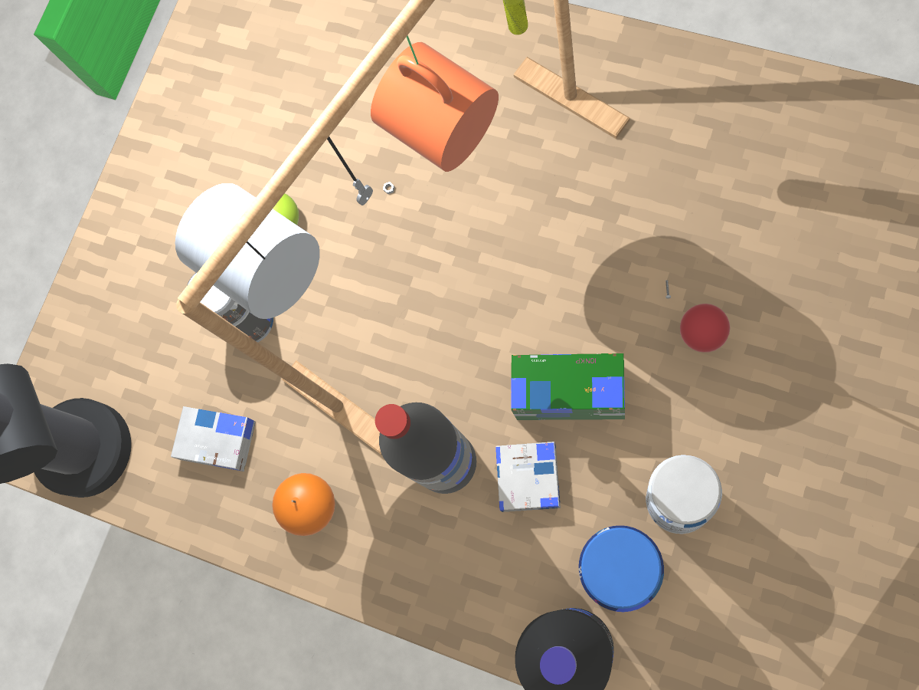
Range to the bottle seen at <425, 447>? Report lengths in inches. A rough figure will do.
40 inches

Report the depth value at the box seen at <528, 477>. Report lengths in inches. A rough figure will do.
47 inches

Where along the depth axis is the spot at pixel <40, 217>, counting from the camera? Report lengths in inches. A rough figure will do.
88 inches

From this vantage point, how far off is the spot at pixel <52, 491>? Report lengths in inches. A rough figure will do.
51 inches

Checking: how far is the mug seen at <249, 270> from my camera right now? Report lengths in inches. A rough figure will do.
35 inches

